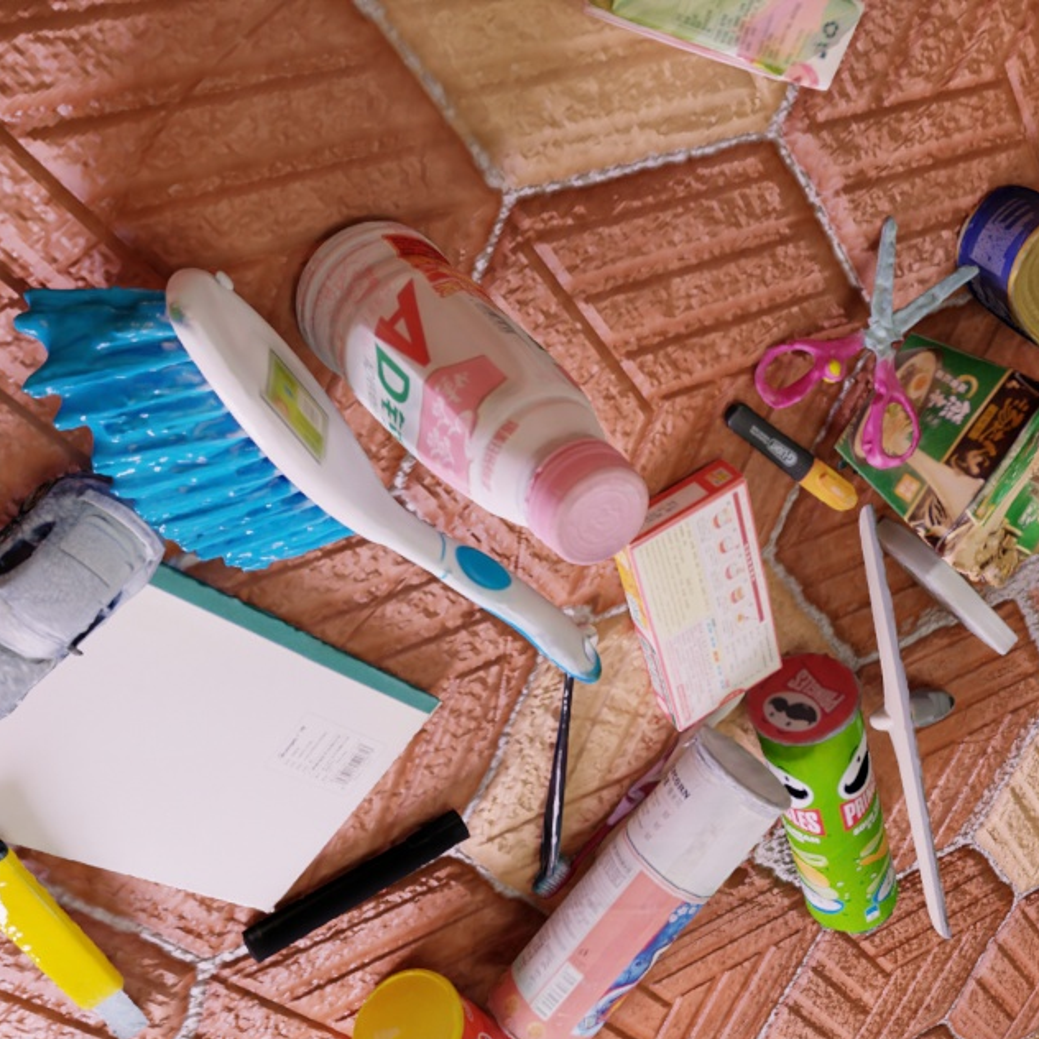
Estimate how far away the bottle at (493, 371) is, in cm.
57.6
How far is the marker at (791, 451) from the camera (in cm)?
84.1
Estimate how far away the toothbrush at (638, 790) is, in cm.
92.1
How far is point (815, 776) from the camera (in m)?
0.967
